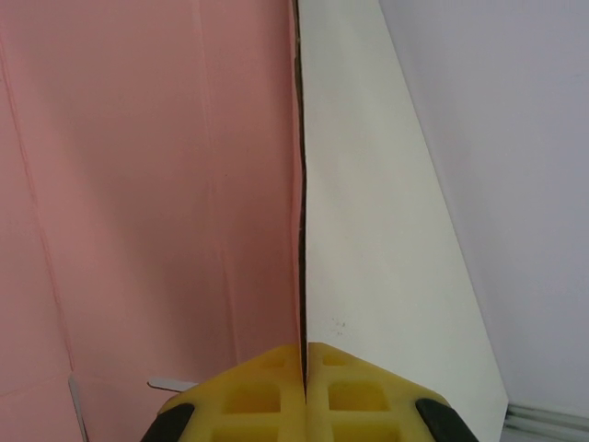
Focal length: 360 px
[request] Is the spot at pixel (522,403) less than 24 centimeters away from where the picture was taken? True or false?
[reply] false
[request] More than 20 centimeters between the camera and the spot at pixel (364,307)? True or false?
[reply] true
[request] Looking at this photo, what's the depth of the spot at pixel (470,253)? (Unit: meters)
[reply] About 0.492 meters.
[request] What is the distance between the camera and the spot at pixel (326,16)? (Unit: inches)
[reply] Around 12.8 inches.
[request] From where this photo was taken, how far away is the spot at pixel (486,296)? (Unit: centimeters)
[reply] Around 50.5 centimeters.
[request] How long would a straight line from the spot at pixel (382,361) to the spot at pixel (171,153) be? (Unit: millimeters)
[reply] 251 millimeters or so.
